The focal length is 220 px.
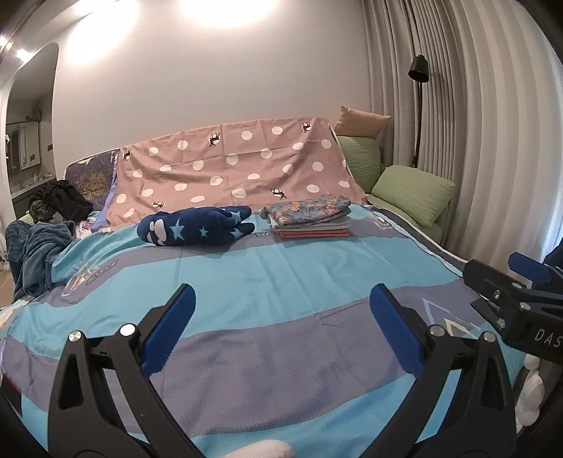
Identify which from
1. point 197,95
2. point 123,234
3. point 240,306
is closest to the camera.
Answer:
point 240,306

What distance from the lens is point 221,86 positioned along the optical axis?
1206mm

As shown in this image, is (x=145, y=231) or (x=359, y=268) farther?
(x=145, y=231)

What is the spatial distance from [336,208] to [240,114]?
1062mm

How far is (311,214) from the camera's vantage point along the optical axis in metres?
0.58

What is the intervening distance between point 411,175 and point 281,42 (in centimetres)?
131.6

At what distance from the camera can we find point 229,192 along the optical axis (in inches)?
40.19

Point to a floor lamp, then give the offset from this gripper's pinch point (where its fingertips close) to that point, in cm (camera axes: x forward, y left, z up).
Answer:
[418,70], offset (64.5, -75.0, 87.0)

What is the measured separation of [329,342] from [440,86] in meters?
1.41

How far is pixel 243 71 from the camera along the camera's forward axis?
1.21 metres

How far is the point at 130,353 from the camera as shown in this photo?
0.05 metres

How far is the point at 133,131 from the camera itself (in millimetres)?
1115

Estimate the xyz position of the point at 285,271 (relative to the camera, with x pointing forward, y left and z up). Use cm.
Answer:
(44.2, -0.8, -10.0)

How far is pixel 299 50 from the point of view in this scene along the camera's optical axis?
1241 millimetres

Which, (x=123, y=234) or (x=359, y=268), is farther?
(x=123, y=234)

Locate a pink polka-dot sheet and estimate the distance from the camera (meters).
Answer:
(232, 166), 1.186 meters

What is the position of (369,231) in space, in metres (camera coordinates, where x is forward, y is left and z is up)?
(0.668, -0.290, -0.027)

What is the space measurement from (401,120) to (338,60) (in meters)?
0.70

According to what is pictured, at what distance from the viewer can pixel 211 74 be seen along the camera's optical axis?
3.809 feet

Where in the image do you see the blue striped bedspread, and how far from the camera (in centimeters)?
(264, 267), 45.5 centimeters
